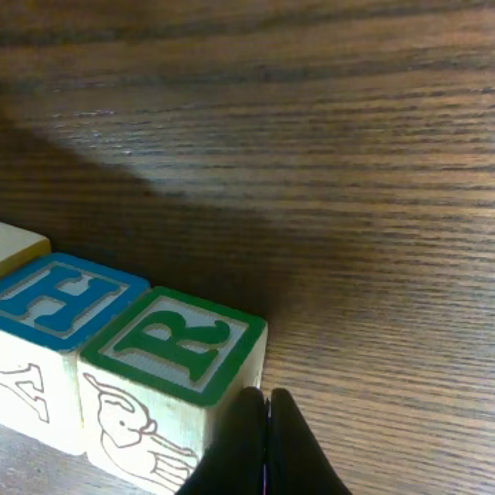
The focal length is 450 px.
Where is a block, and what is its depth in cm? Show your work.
Pixel: (35, 315)
Edges: (3, 424), (70, 255)
Apparent size = √((70 - 3)² + (424 - 255)²) = 182 px
True size ≈ 4.1 cm
Distance = focal length · true size / apparent size = 450 · 4.1 / 182 = 10.1 cm
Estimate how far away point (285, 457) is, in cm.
6.4
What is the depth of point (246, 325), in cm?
9.9
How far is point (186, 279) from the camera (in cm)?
10.8
